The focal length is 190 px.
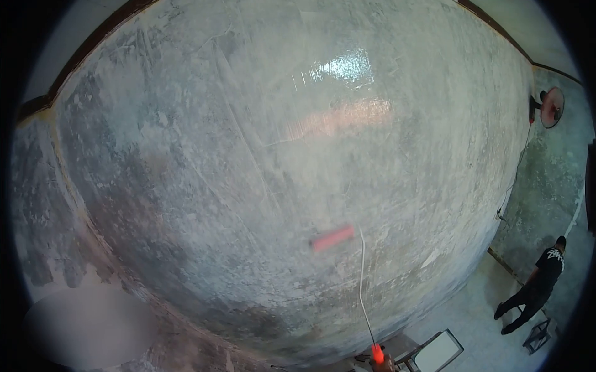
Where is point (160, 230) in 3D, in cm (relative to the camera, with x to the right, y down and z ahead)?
(-31.3, 9.9, 34.8)

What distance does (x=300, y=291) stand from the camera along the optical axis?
547 mm

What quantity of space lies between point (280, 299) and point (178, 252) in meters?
0.350

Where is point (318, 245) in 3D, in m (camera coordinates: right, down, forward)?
(0.052, 0.151, 0.470)

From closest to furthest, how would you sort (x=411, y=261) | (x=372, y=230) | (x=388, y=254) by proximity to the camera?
(x=372, y=230) < (x=388, y=254) < (x=411, y=261)

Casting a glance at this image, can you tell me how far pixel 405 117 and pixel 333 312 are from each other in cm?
76.0

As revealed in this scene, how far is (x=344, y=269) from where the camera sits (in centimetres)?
54.5

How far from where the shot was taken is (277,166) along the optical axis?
0.360 m

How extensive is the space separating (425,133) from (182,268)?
715mm

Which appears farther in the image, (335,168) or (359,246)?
(359,246)

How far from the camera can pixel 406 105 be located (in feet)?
1.178

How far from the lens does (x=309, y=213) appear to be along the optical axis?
1.383 feet

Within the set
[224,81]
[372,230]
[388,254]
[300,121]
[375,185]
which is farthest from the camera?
[388,254]

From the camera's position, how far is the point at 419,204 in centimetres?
50.3

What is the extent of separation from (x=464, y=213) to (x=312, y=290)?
75.0 cm

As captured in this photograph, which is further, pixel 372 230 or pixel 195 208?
pixel 372 230

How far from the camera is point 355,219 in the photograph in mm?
462

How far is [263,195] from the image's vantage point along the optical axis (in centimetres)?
37.7

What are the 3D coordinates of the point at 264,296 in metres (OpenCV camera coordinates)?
(-0.108, 0.339, 0.520)

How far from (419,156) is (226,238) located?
1.674 ft

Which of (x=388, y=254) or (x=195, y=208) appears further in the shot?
(x=388, y=254)

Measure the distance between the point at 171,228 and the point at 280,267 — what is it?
0.290 metres

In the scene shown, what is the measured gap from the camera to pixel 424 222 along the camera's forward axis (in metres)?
0.554
